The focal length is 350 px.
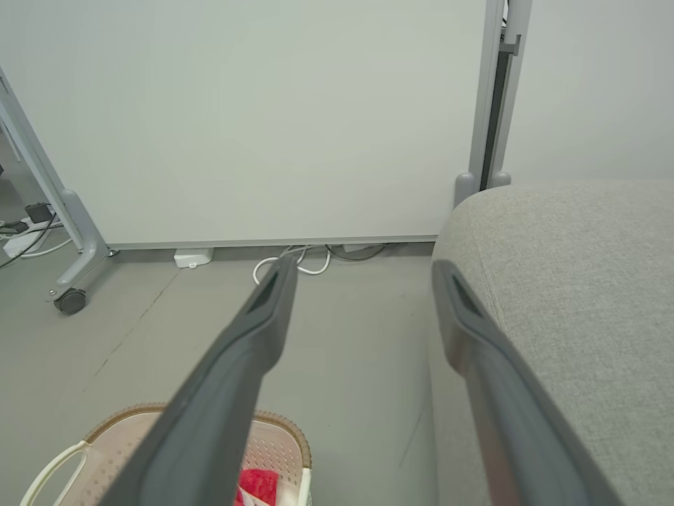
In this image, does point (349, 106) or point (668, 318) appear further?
point (349, 106)

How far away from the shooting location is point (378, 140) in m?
0.696

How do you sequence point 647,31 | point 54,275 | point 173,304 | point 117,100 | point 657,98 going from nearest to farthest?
point 647,31
point 657,98
point 117,100
point 173,304
point 54,275

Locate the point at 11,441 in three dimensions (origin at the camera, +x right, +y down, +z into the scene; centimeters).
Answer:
(-55.8, 32.3, 60.0)

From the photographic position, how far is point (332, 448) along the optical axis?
52.9 cm

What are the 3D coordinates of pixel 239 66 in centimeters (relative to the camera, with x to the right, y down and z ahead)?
(-18.2, -34.6, 64.6)

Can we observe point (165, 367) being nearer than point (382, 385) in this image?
No

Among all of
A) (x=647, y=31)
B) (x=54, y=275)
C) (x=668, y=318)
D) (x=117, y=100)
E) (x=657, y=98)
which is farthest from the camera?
(x=54, y=275)

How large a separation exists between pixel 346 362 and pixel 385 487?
0.222 metres

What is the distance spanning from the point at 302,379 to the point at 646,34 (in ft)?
2.784

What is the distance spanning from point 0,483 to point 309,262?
2.218 feet

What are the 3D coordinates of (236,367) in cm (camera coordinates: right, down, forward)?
(-2.0, 2.3, 7.1)

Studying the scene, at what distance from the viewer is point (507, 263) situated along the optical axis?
0.310 m

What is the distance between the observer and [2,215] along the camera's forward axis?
142.7 cm

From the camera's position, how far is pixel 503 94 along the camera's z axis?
609mm

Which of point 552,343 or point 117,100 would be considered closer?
point 552,343

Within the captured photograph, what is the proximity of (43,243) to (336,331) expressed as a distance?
106.6 centimetres

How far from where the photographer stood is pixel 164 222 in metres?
0.889

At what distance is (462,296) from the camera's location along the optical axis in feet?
0.272

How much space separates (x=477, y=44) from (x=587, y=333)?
0.550 metres

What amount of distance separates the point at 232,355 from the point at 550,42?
2.370ft

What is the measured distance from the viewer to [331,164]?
74.2 cm

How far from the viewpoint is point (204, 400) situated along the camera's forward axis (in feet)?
0.214
